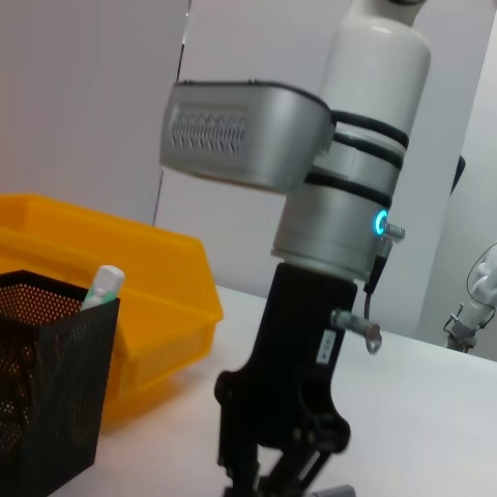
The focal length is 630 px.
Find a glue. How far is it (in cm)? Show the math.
Location: (101, 285)
Opposite edges: (97, 305), (115, 266)
Size in the image = √((115 - 97)² + (305 - 266)²) = 43 px
Physical size ≈ 2.4 cm
Distance = focal length × physical size / size in the image = 630 × 2.4 / 43 = 35.2 cm
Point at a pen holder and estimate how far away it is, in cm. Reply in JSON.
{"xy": [46, 383], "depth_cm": 33.1}
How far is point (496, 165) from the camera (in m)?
2.445
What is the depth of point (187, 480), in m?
0.403
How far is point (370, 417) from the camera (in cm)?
55.5
